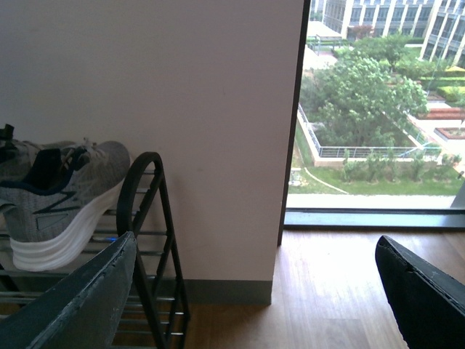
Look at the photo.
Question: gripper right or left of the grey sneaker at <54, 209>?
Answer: right

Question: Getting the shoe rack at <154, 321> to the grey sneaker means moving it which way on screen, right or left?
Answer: left

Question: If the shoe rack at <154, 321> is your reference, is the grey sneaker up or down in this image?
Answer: up

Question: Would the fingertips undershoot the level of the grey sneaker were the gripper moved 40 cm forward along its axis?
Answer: No.

